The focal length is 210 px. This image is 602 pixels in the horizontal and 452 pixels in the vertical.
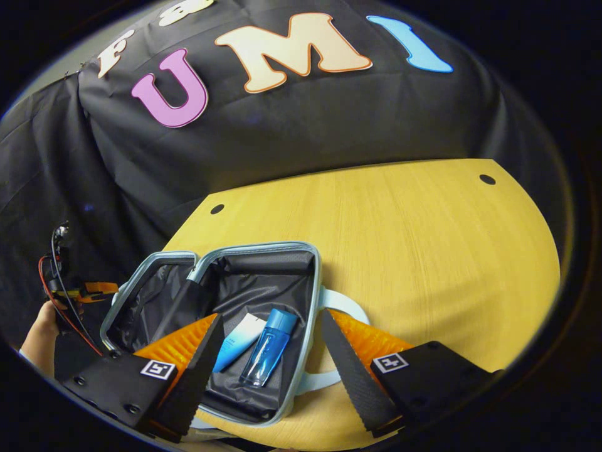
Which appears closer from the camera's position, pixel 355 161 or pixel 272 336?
pixel 272 336

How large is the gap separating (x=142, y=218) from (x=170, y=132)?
0.498 m

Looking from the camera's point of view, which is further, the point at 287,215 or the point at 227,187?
the point at 227,187

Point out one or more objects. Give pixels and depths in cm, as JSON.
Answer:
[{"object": "white-and-blue tube", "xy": [239, 342], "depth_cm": 24.7}, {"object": "pale blue suitcase", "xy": [315, 295], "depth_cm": 24.3}, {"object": "wooden table", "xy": [420, 238], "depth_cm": 34.6}, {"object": "blue bottle", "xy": [269, 345], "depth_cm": 22.7}]

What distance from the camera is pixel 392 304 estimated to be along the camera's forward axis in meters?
0.269

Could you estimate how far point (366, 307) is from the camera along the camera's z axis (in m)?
0.279

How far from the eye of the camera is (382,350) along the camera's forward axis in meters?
0.084

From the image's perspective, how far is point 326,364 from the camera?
220 mm

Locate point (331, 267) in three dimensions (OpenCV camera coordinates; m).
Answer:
(0.057, 0.084, 0.358)

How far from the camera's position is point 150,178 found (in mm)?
624

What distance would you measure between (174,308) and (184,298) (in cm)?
2.9

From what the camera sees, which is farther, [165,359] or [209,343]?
[209,343]

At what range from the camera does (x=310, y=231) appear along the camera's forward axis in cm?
44.2

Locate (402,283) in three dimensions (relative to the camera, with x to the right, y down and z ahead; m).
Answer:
(0.172, 0.104, 0.292)

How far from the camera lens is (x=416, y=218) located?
0.386 metres

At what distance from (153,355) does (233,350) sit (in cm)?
21.9

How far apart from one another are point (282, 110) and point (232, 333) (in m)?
0.599

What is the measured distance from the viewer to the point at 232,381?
7.87 inches
